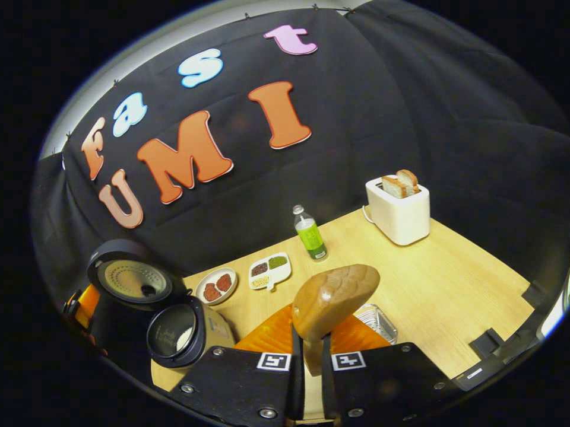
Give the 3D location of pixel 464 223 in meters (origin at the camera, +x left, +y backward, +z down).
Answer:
(-0.827, -0.588, 0.049)

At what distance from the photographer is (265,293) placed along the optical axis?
0.541 metres

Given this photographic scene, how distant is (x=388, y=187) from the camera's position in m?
0.482

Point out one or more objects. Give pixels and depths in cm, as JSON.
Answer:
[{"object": "wooden spoon", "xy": [334, 299], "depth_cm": 7.2}, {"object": "tabletop", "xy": [450, 284], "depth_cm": 26.9}]

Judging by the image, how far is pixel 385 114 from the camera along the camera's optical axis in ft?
2.052

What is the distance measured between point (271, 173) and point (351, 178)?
331 millimetres

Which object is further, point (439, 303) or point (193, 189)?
point (193, 189)

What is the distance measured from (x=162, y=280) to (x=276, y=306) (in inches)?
12.26

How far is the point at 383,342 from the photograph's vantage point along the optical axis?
69mm

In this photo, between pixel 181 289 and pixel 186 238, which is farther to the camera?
pixel 186 238

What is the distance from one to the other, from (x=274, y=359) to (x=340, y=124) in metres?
0.777

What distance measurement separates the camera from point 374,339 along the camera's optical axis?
7.4 centimetres

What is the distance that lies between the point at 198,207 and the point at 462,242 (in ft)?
3.058

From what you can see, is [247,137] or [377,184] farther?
[247,137]

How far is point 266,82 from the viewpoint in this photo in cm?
54.6

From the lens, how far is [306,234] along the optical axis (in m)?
0.534

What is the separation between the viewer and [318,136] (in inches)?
25.86

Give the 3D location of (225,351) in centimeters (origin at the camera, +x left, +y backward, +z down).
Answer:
(3.2, -6.4, 7.3)
